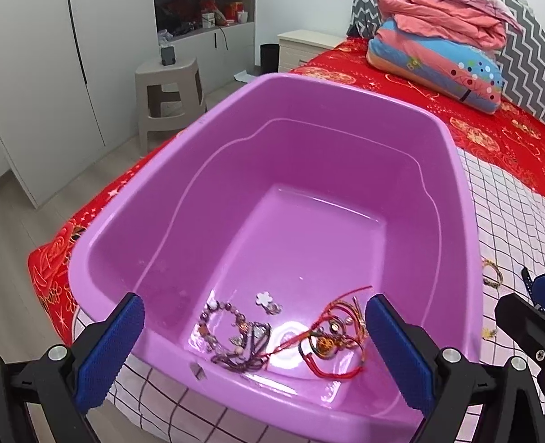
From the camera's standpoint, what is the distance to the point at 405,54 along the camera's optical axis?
869mm

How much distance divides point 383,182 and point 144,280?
335 mm

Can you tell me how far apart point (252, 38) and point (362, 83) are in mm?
1592

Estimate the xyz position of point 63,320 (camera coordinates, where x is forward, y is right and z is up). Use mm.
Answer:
(303, -308, -150)

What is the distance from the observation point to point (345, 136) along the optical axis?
0.362 metres

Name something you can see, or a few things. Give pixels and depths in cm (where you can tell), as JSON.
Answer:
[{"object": "purple plastic tub", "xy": [345, 151], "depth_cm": 37.6}, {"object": "beaded bracelet", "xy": [231, 329]}, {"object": "grey stool", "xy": [170, 97], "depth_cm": 132.5}]

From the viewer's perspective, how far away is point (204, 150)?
0.251m

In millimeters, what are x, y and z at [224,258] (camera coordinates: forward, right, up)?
(354, -62, -48)

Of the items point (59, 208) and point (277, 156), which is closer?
point (277, 156)

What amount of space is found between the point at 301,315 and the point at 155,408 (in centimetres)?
20.4

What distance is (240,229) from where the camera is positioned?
38.2 centimetres

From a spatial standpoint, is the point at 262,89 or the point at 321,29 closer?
the point at 262,89

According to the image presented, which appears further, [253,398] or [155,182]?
[155,182]

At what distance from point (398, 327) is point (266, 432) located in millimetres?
235

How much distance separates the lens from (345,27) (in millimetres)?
1620

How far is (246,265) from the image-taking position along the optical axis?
0.354 metres

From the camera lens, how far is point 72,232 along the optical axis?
372 mm

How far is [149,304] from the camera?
0.215 metres
